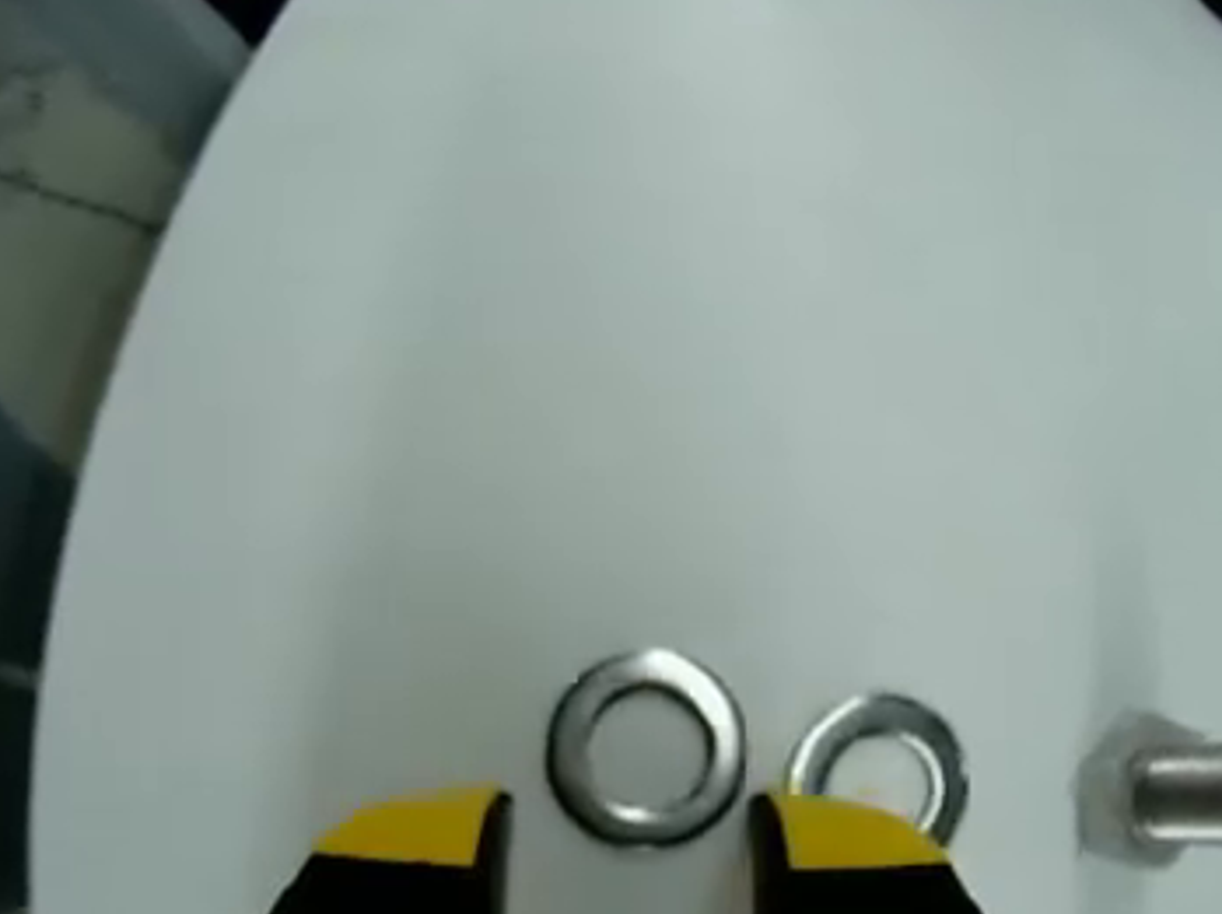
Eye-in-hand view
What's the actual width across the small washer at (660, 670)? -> 3.4 cm
